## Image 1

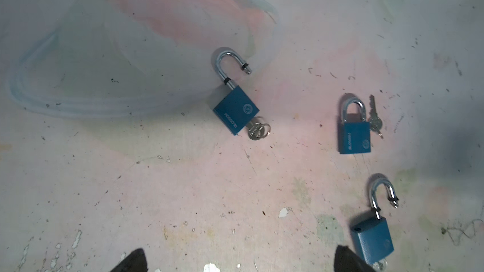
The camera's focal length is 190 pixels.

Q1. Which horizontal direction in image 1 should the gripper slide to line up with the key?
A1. right

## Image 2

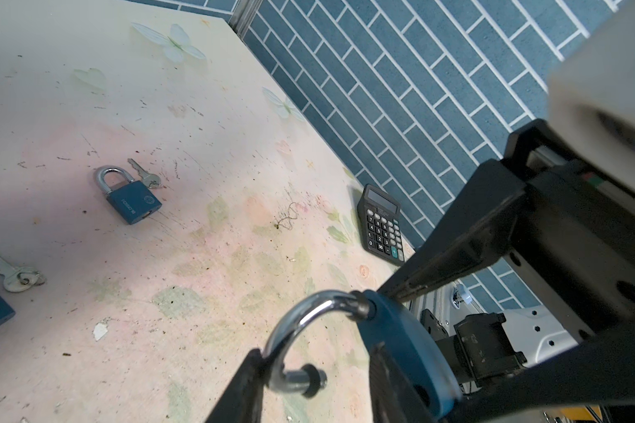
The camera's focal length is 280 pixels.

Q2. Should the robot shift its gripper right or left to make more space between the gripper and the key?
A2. right

